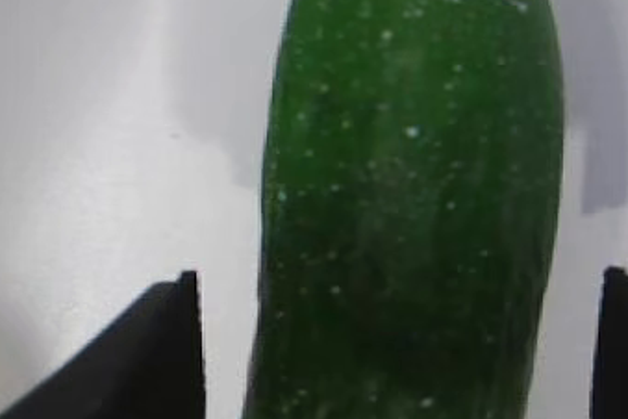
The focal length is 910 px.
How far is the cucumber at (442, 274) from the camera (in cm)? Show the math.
Actual span ≈ 4.0 cm
Edge pixels: (262, 249), (545, 289)
Span in pixels = √((545 − 262)² + (289 − 249)²) = 286 px
Distance = focal length × actual span / span in pixels = 910 × 4.0 / 286 = 12.7 cm
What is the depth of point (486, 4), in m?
0.121
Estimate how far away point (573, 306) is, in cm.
15.7
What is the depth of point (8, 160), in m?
0.162
